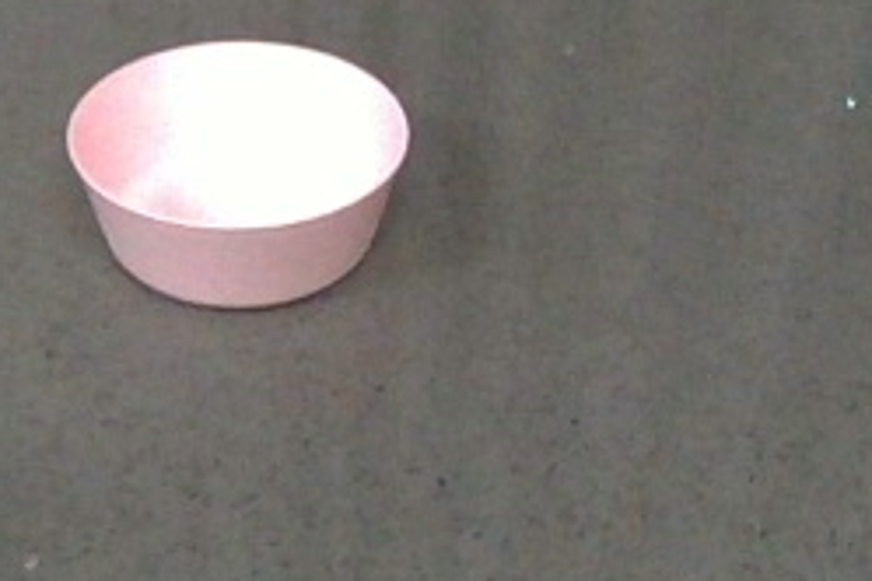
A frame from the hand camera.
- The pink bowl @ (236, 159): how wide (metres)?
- 0.111 m
